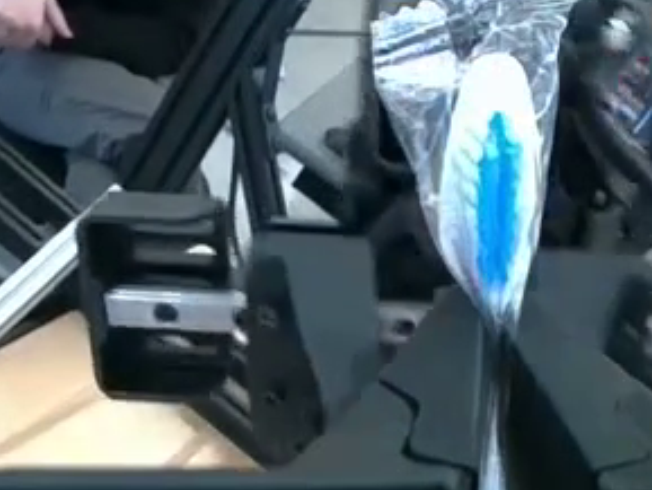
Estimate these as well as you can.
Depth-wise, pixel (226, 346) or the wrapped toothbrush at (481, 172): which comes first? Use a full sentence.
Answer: In the comparison between pixel (226, 346) and the wrapped toothbrush at (481, 172), the closer to the camera is the wrapped toothbrush at (481, 172).
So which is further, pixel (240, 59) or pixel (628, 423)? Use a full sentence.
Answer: Of the pair pixel (240, 59) and pixel (628, 423), the one farther out is pixel (240, 59).
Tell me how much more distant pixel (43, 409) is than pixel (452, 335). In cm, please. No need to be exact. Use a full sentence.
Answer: Pixel (43, 409) is more remote from the camera than pixel (452, 335) by 42 centimeters.
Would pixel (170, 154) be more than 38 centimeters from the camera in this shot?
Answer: Yes
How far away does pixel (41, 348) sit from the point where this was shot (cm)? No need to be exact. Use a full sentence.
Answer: Pixel (41, 348) has a depth from the camera of 54 centimeters.
